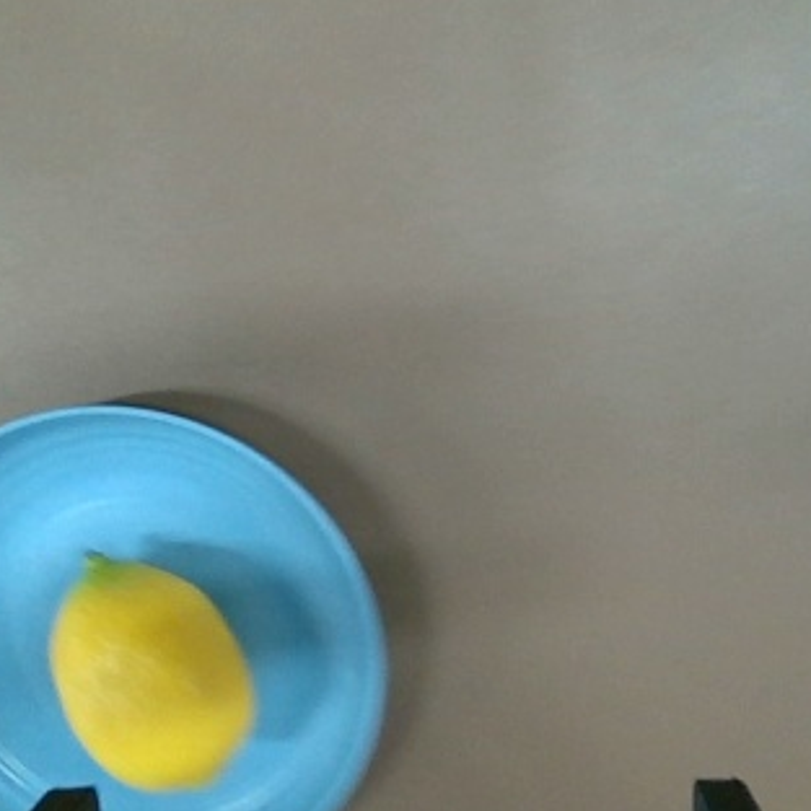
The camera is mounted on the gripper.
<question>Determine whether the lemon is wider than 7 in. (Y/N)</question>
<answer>N</answer>
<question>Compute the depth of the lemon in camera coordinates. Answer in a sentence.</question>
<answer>In this image, the depth of the lemon is roughly 13.2 in.</answer>
